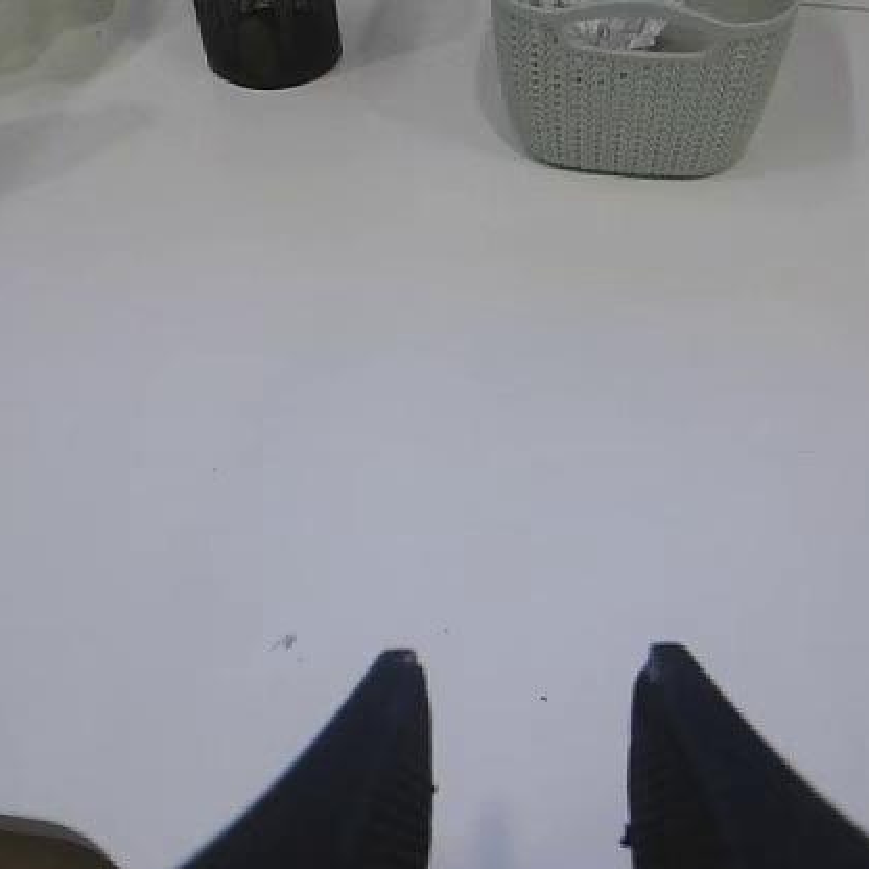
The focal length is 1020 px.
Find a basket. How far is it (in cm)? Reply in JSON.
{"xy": [646, 95], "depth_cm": 49.5}
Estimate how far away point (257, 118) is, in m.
0.576
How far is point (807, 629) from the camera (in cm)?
37.4
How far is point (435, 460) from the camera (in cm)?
42.2
